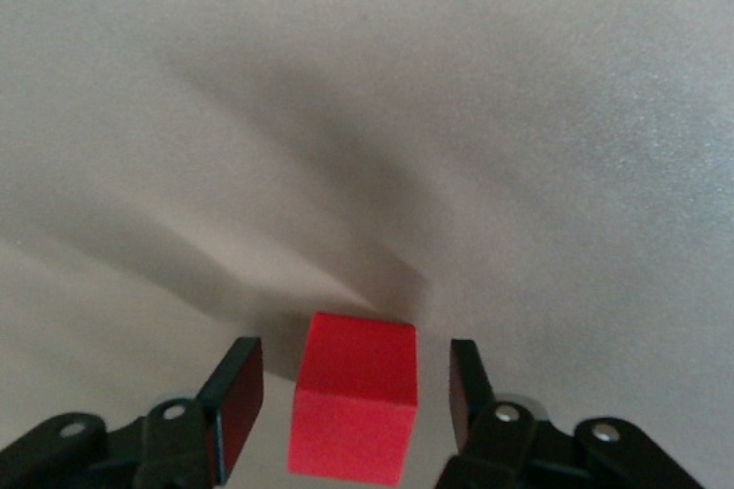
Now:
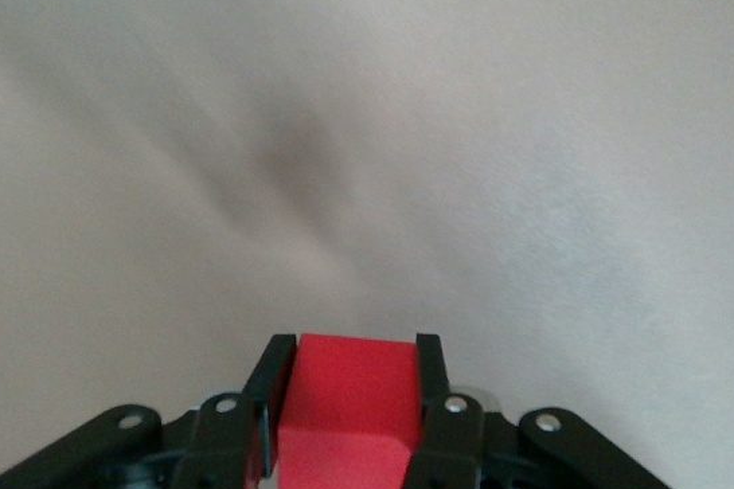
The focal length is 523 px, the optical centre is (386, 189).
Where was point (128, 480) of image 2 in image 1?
on the gripper
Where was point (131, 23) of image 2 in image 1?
[556, 183]
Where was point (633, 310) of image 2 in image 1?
out of view
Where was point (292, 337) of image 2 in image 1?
on the gripper
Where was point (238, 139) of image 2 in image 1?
[708, 282]
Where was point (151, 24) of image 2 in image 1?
[584, 178]
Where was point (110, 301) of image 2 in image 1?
hidden
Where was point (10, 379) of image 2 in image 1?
out of view
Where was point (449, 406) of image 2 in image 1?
on the gripper
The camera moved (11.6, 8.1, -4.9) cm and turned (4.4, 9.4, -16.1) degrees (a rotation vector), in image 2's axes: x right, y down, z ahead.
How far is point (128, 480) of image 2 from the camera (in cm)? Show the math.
Match in image 1: it moves with the camera, so can't triangulate
Depth by eye: about 10.3 cm
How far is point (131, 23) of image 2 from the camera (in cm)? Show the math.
Match in image 1: (556, 183)
Lens distortion: small
With the camera's turn undone = (556, 183) rotated by (-4.4, -9.4, 16.1) degrees = (457, 256)
Parallax in x = 457 - 131 = 326 px
Pixels from centre = 457 - 386 = 71 px
Depth = (focal length * move right - pixels from centre * move ahead) / parallax = (523 * 11.6 - 71 * (-4.9)) / 326 = (6066.8 - (-347.9)) / 326 = 6414.7 / 326 = 19.7 cm
